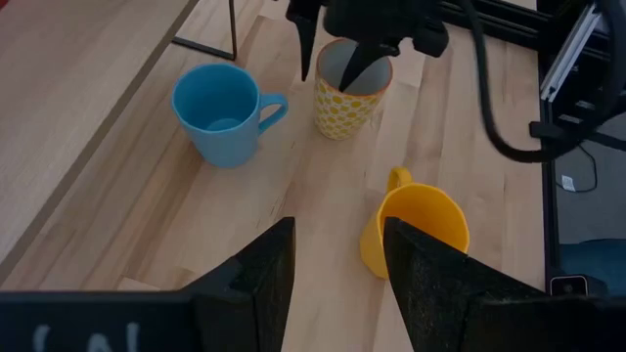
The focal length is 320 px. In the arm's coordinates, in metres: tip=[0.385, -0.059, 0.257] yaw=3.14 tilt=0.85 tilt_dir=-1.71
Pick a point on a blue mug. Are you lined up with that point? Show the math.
Blue mug: at (218, 99)
Going straight down, the gripper lands at: (290, 312)
Gap right in the image ≈ -0.096 m
Gap up in the image ≈ 0.225 m
Image right, in the arm's axes = (cos(yaw), sin(yaw)) = (cos(3.14), sin(3.14)) = (-1.000, 0.002)
Image up, in the arm's axes = (-sin(yaw), cos(yaw)) = (-0.002, -1.000)
Move = gap right × image right + gap up × image up = -0.096 × (-1.000, 0.002) + 0.225 × (-0.002, -1.000) = (0.096, -0.225) m
Target = tip + move = (0.385, -0.059) + (0.096, -0.225) = (0.481, -0.284) m
Distance to move = √(0.096² + (-0.225)²) = 0.245 m
Lined up (within 0.02 m)? 0.245 ≥ 0.02, so no
